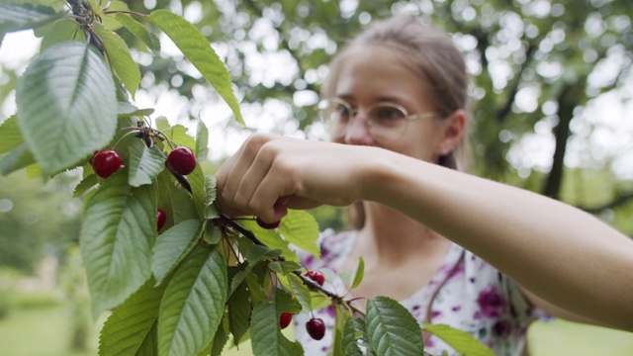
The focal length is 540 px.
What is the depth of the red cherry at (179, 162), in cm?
52.6
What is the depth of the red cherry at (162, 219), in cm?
54.5
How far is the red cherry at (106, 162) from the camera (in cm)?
48.0
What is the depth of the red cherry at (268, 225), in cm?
61.5
